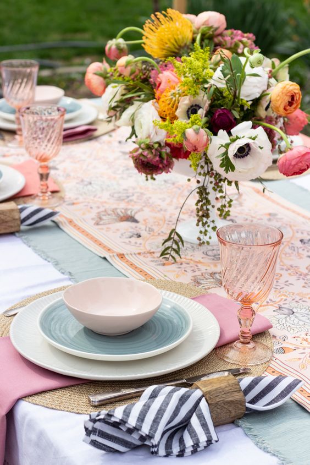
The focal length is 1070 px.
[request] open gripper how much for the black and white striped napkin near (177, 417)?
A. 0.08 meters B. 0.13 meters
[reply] A
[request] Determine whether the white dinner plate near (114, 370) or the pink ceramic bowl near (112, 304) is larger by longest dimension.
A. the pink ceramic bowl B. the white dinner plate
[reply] B
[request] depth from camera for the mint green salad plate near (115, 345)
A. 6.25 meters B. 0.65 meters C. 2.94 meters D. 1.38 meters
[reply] D
